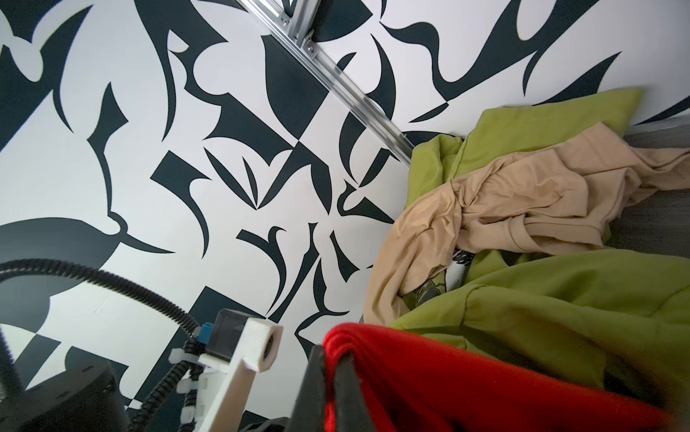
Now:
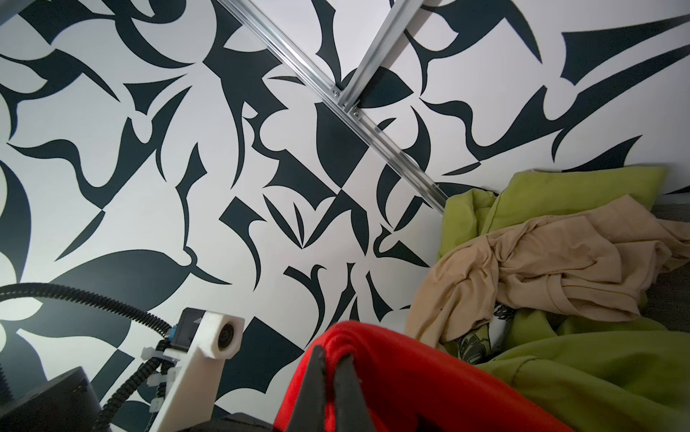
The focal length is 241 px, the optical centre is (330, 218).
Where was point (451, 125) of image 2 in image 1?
[416, 57]
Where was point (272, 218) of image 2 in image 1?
[218, 176]
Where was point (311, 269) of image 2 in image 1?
[268, 231]
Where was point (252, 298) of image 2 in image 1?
[200, 267]
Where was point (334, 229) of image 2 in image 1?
[292, 187]
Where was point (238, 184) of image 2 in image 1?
[170, 136]
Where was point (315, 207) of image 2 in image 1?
[269, 162]
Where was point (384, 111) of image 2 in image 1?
[343, 44]
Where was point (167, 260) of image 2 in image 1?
[88, 229]
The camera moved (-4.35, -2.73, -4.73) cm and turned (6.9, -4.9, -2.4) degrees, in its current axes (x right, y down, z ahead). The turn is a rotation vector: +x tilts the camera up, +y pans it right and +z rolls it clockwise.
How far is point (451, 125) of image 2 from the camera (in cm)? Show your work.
Same point in image 1: (416, 57)
Lens distortion: small, but non-square pixels can throw off triangulation
Estimated depth ≈ 45.7 cm
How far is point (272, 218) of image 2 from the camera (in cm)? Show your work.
Same point in image 1: (218, 176)
Lens distortion: small
Without the rotation = (218, 176) rotated by (-6.9, 4.9, 2.4) degrees = (245, 202)
Disparity in x = 245 − 272 = -27 px
Pixels from centre = 245 − 330 = -85 px
Depth = (focal length × move right − pixels from centre × move ahead) / disparity = (241 × (-4.35) − (-85) × (-4.73)) / (-27) = (-1048.35 − 402.05) / (-27) = -1450.4 / (-27) = 53.7 cm
